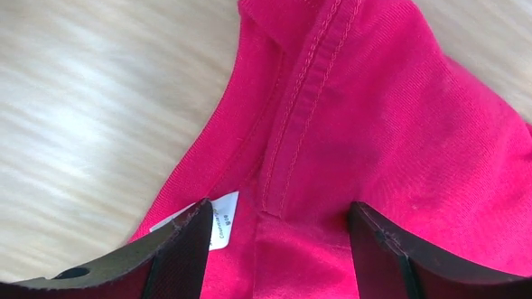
**Question:** What's the camera depth reading for the white tag? Use centimetres.
**Answer:** 14.8 centimeters

**Question:** In this picture, the white tag is left of the gripper or right?
**Answer:** Left

**Question:** I want to know the distance between the gripper fingertips and the red t-shirt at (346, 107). Use centimetres.
**Answer:** 5.0 centimeters

